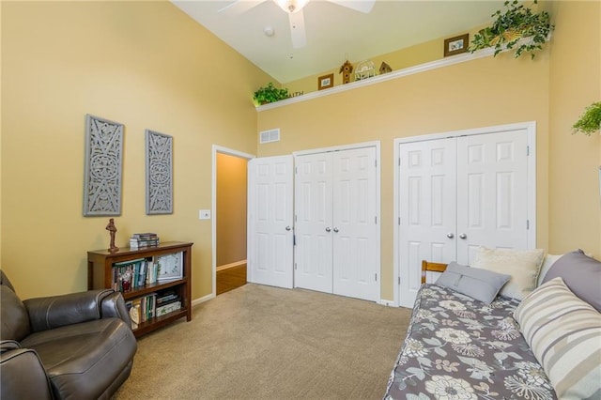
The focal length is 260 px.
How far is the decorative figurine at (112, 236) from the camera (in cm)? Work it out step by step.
Opposite edges: (109, 218), (114, 251)
Real size ≈ 29.9 cm
Size in pixels = sqrt((114 - 109)^2 + (251 - 218)^2) = 33 px
Distance from the camera = focal length * real size / size in pixels = 260 * 29.9 / 33 = 235.6 cm
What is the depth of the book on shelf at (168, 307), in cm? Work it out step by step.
Opposite edges: (155, 313), (181, 304)
Real size ≈ 28.0 cm
Size in pixels = sqrt((181 - 155)^2 + (313 - 304)^2) = 28 px
Distance from the camera = focal length * real size / size in pixels = 260 * 28.0 / 28 = 260.0 cm
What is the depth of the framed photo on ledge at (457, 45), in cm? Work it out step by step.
Opposite edges: (443, 48), (468, 42)
Real size ≈ 31.7 cm
Size in pixels = sqrt((468 - 443)^2 + (48 - 42)^2) = 26 px
Distance from the camera = focal length * real size / size in pixels = 260 * 31.7 / 26 = 317.0 cm
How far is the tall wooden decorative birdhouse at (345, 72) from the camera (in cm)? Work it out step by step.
Opposite edges: (348, 60), (343, 84)
Real size ≈ 35.4 cm
Size in pixels = sqrt((348 - 343)^2 + (84 - 60)^2) = 25 px
Distance from the camera = focal length * real size / size in pixels = 260 * 35.4 / 25 = 368.2 cm
